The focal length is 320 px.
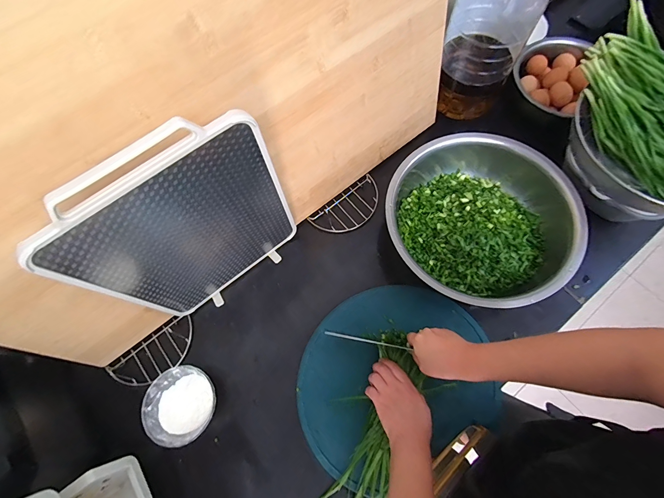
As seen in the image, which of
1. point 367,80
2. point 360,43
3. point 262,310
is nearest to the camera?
point 360,43

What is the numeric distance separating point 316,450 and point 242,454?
0.130m

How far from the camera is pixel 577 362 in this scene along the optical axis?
0.344 m

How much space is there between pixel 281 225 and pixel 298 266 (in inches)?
3.80

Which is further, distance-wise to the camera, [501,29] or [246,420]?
[501,29]

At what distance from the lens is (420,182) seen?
2.345ft

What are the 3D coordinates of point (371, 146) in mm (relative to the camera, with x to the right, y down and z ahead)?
(85, -217, 670)

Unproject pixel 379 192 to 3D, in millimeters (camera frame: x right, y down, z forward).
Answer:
(106, -128, 709)

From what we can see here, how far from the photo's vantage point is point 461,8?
0.666 meters

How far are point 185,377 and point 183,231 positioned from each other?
0.296 m

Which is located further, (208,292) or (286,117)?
(208,292)

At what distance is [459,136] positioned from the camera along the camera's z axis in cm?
62.5

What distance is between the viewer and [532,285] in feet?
1.915

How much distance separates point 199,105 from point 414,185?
458mm

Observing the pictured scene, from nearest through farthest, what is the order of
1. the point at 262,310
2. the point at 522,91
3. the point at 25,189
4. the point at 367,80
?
the point at 25,189 < the point at 367,80 < the point at 262,310 < the point at 522,91

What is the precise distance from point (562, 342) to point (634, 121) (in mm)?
490

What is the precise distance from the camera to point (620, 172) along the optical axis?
597 mm

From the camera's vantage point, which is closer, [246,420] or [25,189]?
[25,189]

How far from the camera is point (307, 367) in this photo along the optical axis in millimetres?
573

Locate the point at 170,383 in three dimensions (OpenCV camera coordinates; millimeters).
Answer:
(-290, 240, 566)

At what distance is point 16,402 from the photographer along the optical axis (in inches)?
18.40

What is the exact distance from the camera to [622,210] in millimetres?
582

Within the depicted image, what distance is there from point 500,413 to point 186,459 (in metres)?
0.557
